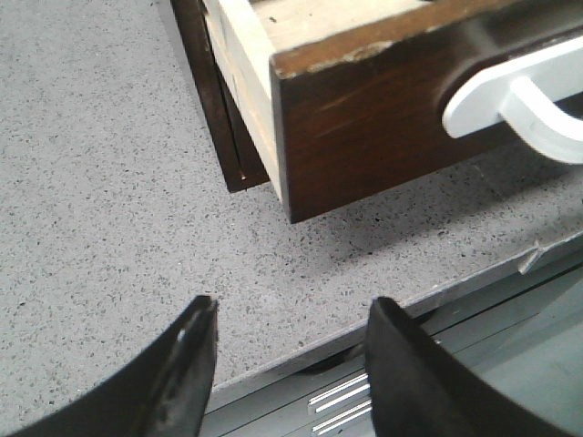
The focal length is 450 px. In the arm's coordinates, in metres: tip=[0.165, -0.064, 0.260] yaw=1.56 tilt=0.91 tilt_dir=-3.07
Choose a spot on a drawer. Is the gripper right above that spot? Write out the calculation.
Drawer: at (341, 86)
Going straight down, the gripper lands at: (308, 406)
Error right in the image ≈ 0.014 m
Error up in the image ≈ 0.055 m
Image right, in the arm's axes = (cos(yaw), sin(yaw)) = (cos(1.56), sin(1.56)) = (0.011, 1.000)
Image up, in the arm's axes = (-sin(yaw), cos(yaw)) = (-1.000, 0.011)
Move = error right × image right + error up × image up = 0.014 × (0.011, 1.000) + 0.055 × (-1.000, 0.011) = (-0.055, 0.015) m
New position = tip + move = (0.165, -0.064) + (-0.055, 0.015) = (0.110, -0.049) m
Distance to move = √((-0.055)² + 0.015²) = 0.057 m
Lined up (within 0.02 m)? 0.057 ≥ 0.02, so no
